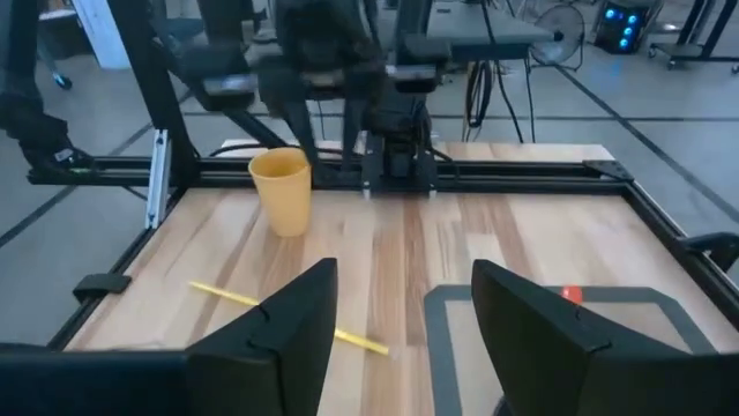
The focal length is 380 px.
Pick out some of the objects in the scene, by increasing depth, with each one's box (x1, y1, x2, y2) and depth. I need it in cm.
yellow stick: [189, 282, 389, 356]; 40.2 cm
round fan: [531, 5, 584, 69]; 377.4 cm
black computer tower: [595, 0, 652, 54]; 397.0 cm

